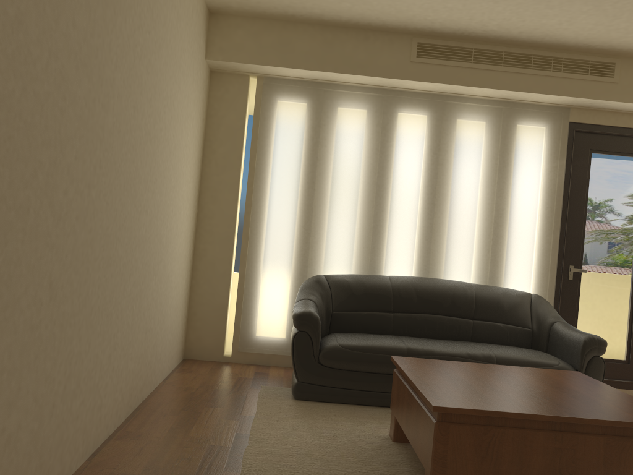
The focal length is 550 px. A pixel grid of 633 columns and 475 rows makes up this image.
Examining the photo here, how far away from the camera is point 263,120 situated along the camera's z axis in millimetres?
4941

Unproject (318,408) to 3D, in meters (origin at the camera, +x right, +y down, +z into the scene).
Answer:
(0.01, 1.17, 3.77)

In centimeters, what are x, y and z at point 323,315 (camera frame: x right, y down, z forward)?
(6, 64, 449)

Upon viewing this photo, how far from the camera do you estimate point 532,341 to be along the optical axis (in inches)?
180

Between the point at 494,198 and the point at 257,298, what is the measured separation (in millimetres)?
2343

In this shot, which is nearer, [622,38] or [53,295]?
[53,295]

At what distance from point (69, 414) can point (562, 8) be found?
13.4ft

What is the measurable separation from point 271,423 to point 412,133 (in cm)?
289

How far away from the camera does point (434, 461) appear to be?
2365 millimetres

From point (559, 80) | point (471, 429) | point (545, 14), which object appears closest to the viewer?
point (471, 429)

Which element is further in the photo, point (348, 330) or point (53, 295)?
point (348, 330)

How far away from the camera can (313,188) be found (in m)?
4.95

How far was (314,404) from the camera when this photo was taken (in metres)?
3.85

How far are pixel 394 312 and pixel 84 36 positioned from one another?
318cm

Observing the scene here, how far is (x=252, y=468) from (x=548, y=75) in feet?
13.2

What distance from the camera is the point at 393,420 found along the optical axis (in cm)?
327

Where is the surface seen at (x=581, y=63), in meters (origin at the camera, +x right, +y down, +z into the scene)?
(2.35, -1.54, 4.86)

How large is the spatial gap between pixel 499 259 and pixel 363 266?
4.08 ft

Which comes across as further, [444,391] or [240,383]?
[240,383]

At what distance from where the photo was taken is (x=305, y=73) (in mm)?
4770

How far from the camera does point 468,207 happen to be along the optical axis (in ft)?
16.4

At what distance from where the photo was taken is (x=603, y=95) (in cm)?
478

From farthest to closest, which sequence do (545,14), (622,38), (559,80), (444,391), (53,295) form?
(559,80) > (622,38) > (545,14) > (444,391) > (53,295)
